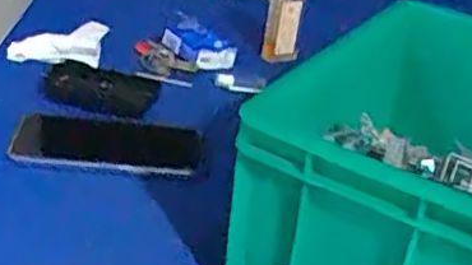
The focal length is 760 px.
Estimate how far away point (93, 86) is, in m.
0.751
